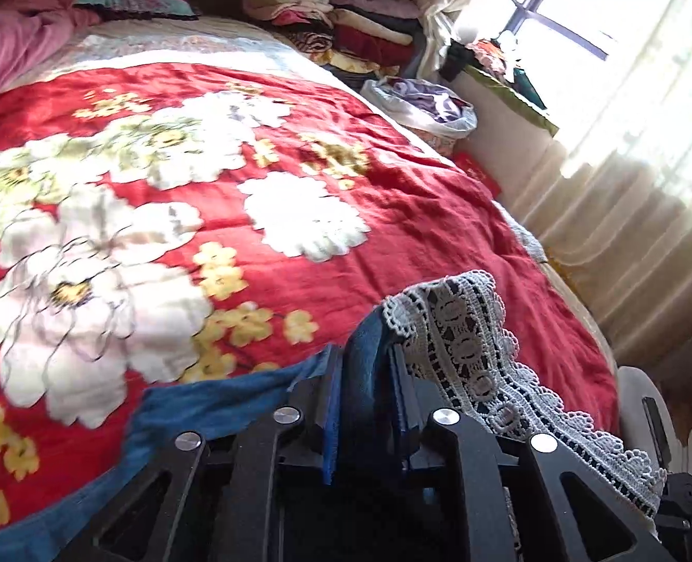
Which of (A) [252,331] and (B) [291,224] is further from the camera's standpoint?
(B) [291,224]

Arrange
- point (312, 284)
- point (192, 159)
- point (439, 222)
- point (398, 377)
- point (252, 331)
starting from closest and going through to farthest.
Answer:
point (398, 377) → point (252, 331) → point (312, 284) → point (192, 159) → point (439, 222)

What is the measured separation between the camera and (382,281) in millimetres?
245

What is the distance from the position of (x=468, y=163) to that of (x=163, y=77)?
4.994 ft

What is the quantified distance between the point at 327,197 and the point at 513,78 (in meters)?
1.968

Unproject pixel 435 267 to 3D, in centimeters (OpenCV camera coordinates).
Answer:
(7.9, -1.2, 27.6)

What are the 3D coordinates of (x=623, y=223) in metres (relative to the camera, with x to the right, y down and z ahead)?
(1.243, -0.263, 1.024)

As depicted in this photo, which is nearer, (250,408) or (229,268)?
(250,408)

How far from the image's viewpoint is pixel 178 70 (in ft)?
1.296

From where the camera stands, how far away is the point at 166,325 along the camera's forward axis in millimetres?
150

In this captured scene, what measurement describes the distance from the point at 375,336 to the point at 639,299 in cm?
161.4

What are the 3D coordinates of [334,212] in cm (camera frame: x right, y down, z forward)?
(-1.0, -6.1, 28.3)

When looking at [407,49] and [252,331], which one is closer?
[252,331]

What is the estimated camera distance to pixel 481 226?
358 millimetres

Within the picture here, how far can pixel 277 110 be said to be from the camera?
388 millimetres

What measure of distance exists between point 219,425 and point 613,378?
1.442 ft

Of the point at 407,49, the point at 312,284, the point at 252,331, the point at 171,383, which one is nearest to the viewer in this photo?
the point at 171,383

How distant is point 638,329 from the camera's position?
1.004 meters

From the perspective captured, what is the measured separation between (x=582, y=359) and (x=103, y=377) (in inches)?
17.29

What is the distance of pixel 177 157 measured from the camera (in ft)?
0.776

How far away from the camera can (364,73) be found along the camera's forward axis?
1.439 meters

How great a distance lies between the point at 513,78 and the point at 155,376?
218.4cm

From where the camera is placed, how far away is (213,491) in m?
0.059
